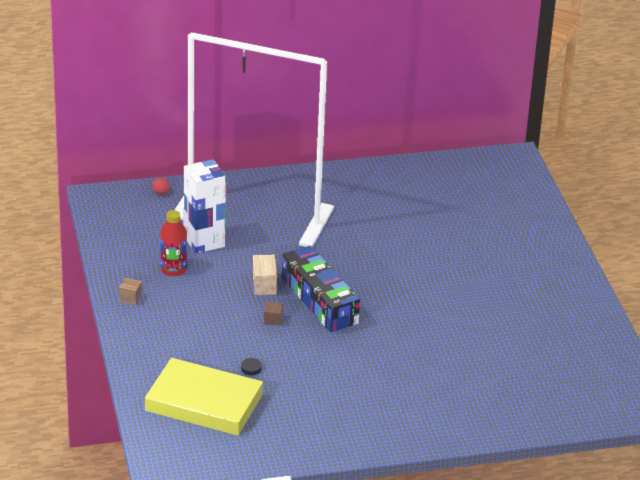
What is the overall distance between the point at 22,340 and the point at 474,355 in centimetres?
176.7

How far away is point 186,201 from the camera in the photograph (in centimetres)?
469.1

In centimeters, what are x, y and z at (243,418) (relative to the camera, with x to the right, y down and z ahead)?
(-15.1, 35.2, 424.3)

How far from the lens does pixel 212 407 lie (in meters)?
4.249

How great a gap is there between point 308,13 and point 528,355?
3.187ft

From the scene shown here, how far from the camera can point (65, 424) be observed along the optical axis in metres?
5.557

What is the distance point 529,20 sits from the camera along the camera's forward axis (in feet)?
16.474

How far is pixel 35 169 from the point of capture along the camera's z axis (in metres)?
6.484

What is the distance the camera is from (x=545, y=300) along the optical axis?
4.626 m

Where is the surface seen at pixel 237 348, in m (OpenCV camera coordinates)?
(-0.171, 0.225, 4.456)

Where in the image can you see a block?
(264, 274)

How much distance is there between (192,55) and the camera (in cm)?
464.5

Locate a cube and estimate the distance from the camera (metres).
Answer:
(273, 313), 4.503 metres

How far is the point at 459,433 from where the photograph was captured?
4.267 meters

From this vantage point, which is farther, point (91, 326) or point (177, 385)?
point (91, 326)

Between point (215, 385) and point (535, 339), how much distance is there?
700 millimetres

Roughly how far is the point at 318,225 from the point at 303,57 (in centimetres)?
42.8

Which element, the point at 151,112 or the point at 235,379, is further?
the point at 151,112

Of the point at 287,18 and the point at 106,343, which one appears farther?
the point at 287,18
